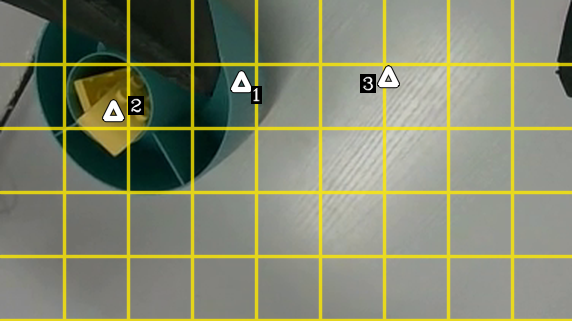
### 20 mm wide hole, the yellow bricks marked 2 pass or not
no

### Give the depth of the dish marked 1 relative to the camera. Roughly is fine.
406 mm

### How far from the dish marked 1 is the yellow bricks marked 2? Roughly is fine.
84 mm

